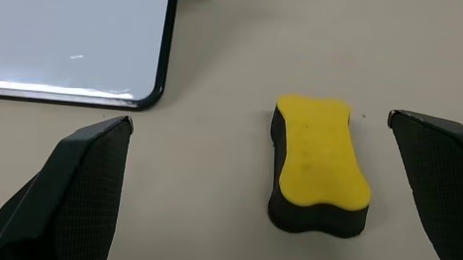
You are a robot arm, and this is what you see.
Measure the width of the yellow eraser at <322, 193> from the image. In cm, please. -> Around 3.7cm
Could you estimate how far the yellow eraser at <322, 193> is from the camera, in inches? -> Around 6.4in
